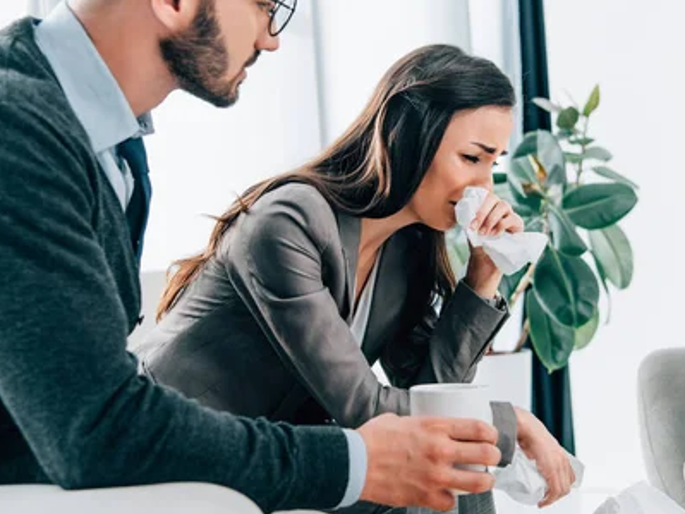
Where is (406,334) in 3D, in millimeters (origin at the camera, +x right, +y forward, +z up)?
(110, 1872, -134)

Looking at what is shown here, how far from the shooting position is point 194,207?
286 centimetres

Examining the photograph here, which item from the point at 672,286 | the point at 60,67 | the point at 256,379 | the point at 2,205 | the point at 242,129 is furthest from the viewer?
the point at 672,286

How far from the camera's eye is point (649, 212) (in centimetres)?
375

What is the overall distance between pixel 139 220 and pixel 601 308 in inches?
115

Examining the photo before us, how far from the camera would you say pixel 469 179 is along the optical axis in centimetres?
172

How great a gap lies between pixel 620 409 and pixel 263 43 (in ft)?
9.71

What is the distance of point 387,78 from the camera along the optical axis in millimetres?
1751

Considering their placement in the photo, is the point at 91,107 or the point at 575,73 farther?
the point at 575,73

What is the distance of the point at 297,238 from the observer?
5.12 ft

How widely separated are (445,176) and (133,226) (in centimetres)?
63

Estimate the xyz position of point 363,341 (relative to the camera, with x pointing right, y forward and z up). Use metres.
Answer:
(0.03, 1.81, -0.14)

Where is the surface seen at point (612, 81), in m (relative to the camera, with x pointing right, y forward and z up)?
(0.97, 3.86, 0.63)

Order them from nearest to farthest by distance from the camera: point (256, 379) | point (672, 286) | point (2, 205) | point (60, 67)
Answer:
point (2, 205), point (60, 67), point (256, 379), point (672, 286)

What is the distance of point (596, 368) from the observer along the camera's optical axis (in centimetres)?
389

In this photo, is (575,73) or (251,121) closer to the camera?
(251,121)

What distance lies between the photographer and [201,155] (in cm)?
289

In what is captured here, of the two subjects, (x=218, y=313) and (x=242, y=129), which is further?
(x=242, y=129)

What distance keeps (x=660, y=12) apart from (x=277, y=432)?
10.5ft

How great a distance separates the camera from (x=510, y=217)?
178 centimetres

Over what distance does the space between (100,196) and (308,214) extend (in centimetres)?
61

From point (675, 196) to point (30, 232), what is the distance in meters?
3.17

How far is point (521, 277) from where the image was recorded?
3092 mm
